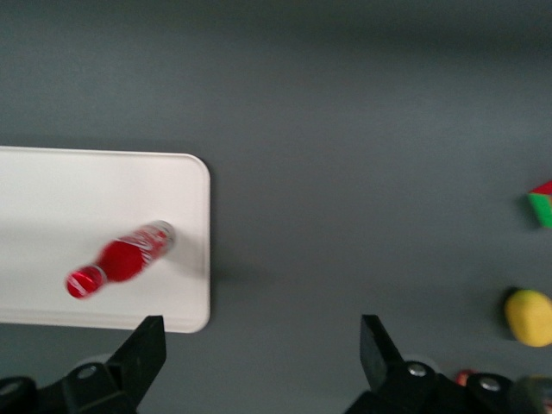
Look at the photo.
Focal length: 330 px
Which of the spot at pixel (117, 389) or the tray at (52, 191) is the shorter distance from the camera?

spot at pixel (117, 389)

Checking: how far is the spot at pixel (117, 389) from the tray at (52, 191) (metres)? Leave out the unit.

0.482

How far away does the spot at pixel (103, 300) sit from the point where this was shot (metres)? Leave out the unit.

0.506

Give the depth of the spot at pixel (470, 204) relative to the camera. (in metres) Leave out the unit.

0.475

